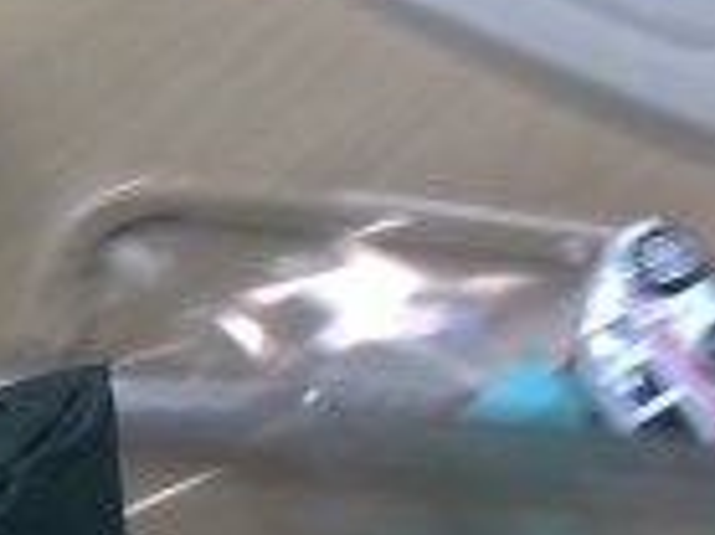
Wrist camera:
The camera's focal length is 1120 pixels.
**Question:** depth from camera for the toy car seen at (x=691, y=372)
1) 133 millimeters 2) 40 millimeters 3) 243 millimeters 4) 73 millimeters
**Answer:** 3

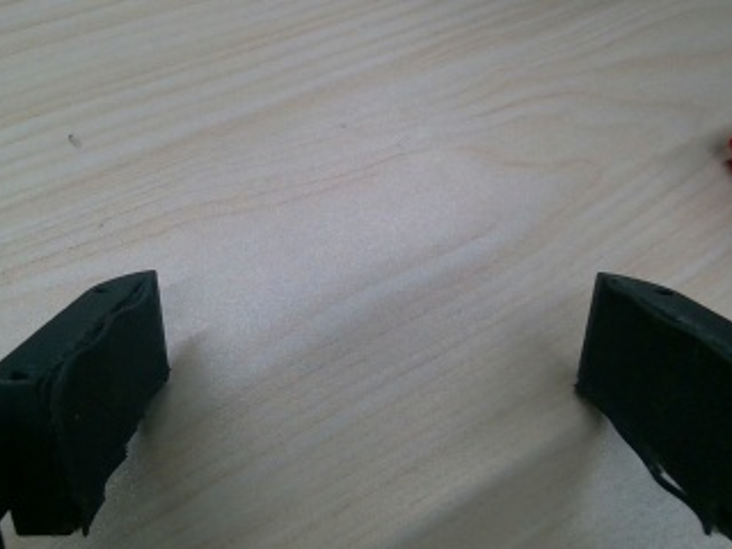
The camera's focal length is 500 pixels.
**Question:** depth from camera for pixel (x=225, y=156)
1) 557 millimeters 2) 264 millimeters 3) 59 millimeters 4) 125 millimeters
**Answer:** 4

